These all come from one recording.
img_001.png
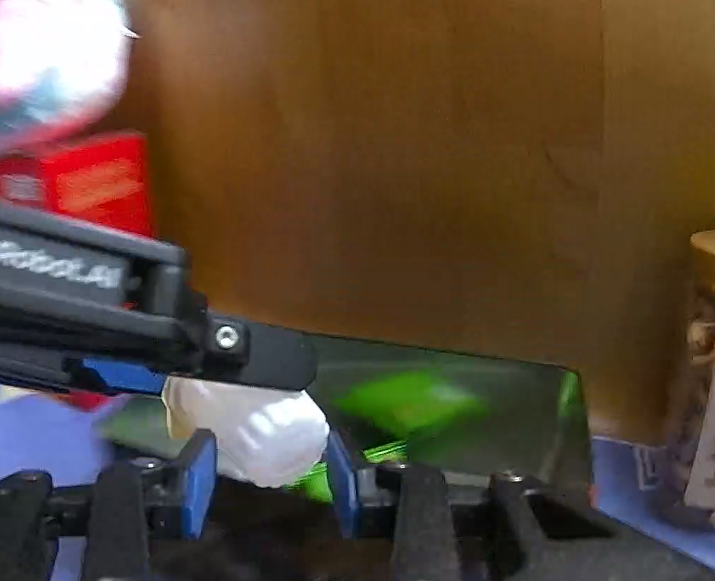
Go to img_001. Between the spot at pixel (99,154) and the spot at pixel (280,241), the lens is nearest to the spot at pixel (99,154).
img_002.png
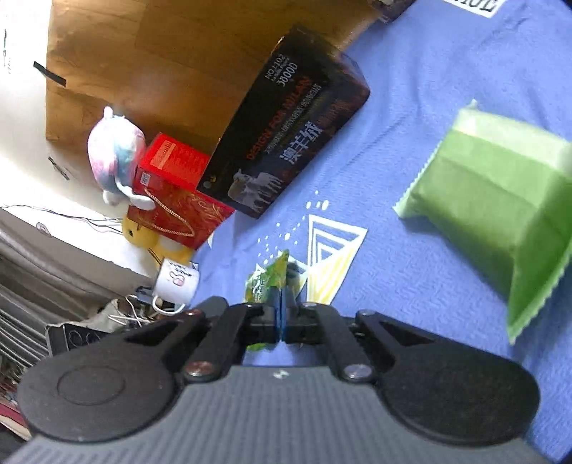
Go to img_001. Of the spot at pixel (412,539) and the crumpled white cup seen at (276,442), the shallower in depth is the spot at pixel (412,539).
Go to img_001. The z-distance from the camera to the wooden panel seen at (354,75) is 0.322 m.
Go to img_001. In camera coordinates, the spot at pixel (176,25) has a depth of 0.347 m.
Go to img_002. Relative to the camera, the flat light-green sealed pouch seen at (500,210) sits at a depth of 0.054 m.
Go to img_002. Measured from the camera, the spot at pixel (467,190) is 0.068 m away.
